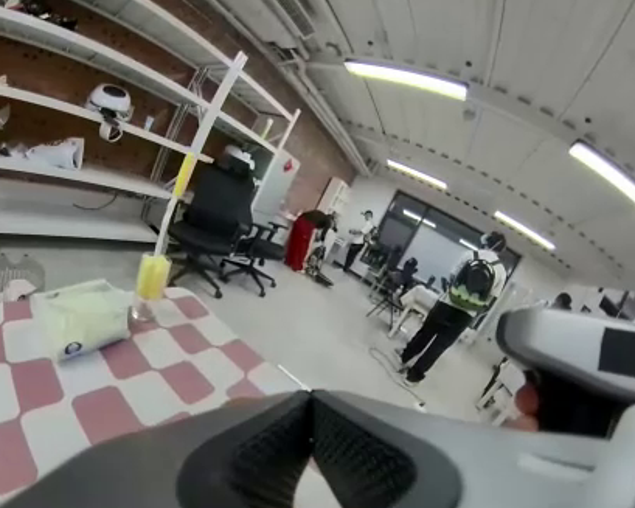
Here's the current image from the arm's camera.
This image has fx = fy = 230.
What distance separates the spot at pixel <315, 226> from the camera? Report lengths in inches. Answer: Roughly 145.0in.
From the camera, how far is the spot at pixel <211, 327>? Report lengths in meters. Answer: Maybe 0.474m.
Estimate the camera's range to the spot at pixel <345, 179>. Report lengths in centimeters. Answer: It's about 570.6cm away.
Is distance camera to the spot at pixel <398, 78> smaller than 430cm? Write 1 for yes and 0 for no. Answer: 1
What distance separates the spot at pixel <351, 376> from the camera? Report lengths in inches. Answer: 68.1in from the camera.
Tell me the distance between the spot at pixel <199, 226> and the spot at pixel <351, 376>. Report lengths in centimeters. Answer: Somewhere around 180.4cm.
